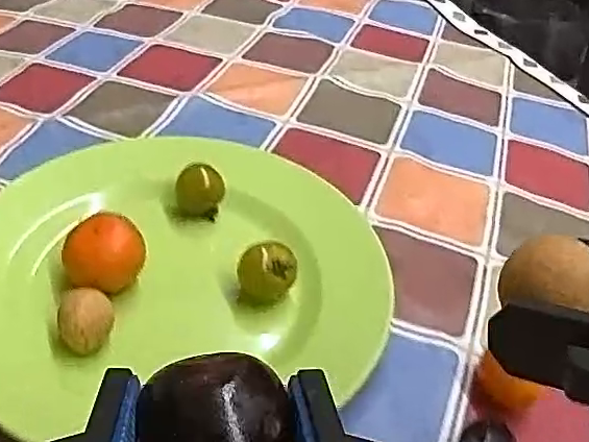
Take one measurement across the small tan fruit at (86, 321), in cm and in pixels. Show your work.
Actual size ≈ 3.1 cm
Edge pixels: (86, 288), (86, 357)
Size in the image = 357 − 288 = 69 px
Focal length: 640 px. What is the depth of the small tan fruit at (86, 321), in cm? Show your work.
Distance = focal length × actual size / size in the image = 640 × 3.1 / 69 = 28.8 cm
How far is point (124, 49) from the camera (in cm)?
54.5
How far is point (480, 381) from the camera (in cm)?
26.9
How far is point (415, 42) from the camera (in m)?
0.576
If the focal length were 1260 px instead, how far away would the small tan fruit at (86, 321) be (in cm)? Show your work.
Distance = focal length × actual size / size in the image = 1260 × 3.1 / 69 = 56.6 cm
